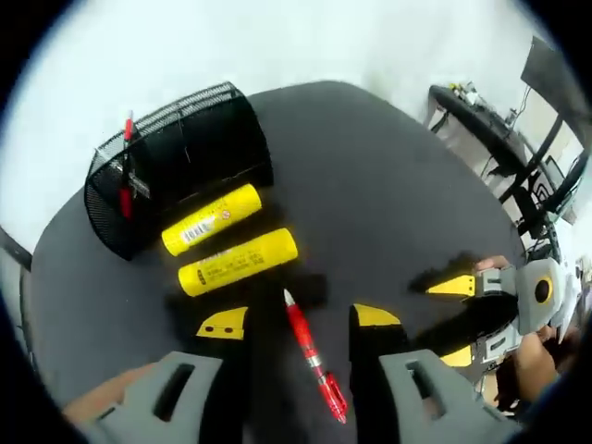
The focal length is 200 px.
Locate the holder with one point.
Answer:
[180, 153]

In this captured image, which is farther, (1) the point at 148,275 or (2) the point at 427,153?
(2) the point at 427,153

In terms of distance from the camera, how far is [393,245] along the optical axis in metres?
0.20

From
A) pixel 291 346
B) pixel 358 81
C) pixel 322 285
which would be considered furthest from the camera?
pixel 358 81

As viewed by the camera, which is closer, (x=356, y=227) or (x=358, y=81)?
(x=356, y=227)

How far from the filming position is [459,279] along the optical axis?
13.9 cm

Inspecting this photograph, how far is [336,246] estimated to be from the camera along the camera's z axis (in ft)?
0.65

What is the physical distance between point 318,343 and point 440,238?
0.20 m

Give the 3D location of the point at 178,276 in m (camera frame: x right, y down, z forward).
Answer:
(-0.129, 0.058, 0.172)

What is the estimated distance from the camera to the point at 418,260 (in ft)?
0.63

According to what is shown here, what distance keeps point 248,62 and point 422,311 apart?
1.739 feet

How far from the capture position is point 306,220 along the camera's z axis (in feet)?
0.70

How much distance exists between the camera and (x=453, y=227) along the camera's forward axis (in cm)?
21.8

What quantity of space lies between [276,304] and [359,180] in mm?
182

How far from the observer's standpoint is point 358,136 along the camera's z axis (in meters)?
0.30

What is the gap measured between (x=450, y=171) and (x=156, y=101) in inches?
23.76

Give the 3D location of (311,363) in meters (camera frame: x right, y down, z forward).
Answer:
(0.009, 0.120, 0.134)

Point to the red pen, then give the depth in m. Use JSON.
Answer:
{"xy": [313, 356], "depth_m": 0.137}

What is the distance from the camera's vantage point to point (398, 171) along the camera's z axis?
0.26 meters
